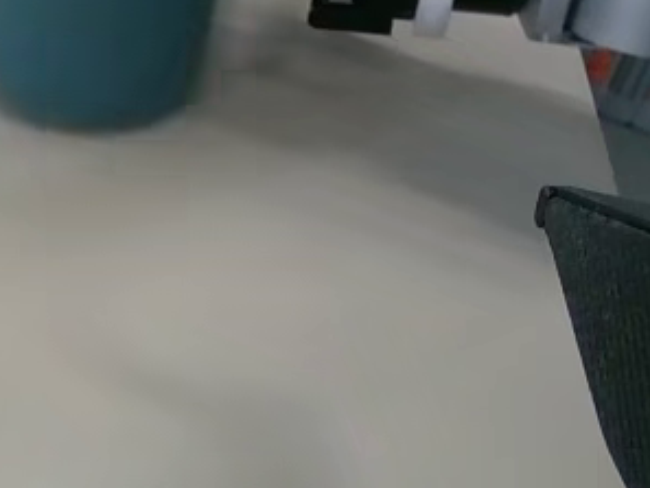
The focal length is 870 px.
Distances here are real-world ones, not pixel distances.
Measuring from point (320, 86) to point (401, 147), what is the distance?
3.6cm

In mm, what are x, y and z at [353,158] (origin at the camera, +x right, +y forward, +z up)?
(8, 256, 25)

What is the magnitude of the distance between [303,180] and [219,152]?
25 millimetres

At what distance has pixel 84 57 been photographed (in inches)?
8.76

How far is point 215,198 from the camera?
0.227 meters

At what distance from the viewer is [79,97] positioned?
230 millimetres

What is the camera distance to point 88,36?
0.219 m

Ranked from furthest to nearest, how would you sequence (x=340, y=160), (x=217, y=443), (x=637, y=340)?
1. (x=340, y=160)
2. (x=217, y=443)
3. (x=637, y=340)

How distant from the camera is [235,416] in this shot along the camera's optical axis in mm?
174

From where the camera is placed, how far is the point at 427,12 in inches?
10.50

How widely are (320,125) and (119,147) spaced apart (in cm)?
6.4

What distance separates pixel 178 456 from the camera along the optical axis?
165 mm

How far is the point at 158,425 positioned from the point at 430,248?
0.307ft

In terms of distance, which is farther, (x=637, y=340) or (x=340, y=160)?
(x=340, y=160)

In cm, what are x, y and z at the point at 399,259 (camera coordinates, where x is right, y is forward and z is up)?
(1.8, 22.6, -0.3)

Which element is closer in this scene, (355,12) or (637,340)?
(637,340)

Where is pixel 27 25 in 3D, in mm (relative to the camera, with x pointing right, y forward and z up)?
(-79, 216, 58)

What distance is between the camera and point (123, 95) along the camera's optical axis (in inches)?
9.21

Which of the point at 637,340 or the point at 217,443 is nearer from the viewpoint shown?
the point at 637,340

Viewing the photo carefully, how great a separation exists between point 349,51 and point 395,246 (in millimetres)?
100

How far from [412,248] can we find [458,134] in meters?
0.063

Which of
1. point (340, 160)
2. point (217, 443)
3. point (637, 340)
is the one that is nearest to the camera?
point (637, 340)

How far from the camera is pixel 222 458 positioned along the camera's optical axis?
0.547 feet
